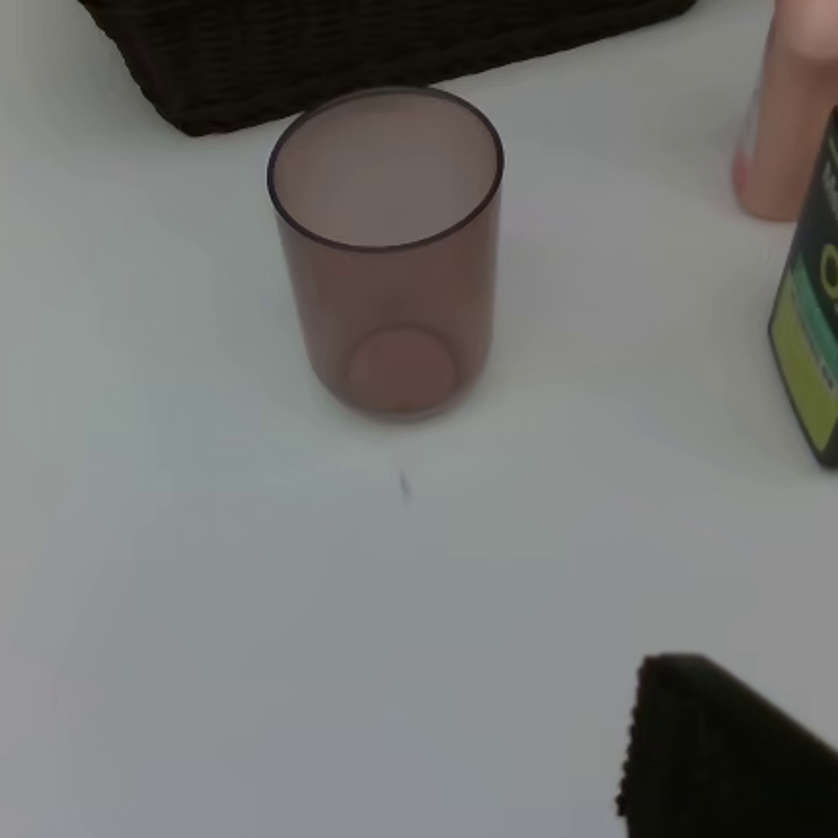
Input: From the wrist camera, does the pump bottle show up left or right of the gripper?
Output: right
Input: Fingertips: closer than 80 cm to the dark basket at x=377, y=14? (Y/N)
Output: Y
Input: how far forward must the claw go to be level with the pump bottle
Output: 29.1 cm
